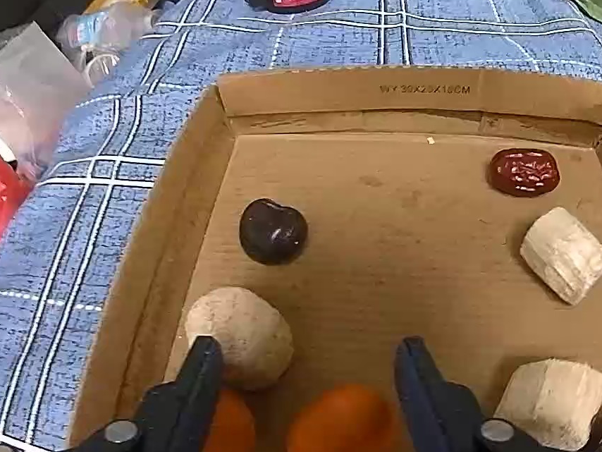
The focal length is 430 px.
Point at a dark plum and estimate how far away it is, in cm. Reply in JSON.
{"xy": [273, 231], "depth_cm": 16.4}
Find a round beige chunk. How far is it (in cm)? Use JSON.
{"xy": [242, 337], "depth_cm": 12.9}
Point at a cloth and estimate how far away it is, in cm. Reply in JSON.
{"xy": [312, 41], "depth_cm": 26.9}
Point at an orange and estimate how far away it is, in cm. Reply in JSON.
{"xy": [340, 436], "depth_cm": 11.2}
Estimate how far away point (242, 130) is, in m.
0.220
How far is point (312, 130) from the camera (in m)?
0.213
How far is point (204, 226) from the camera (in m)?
0.192
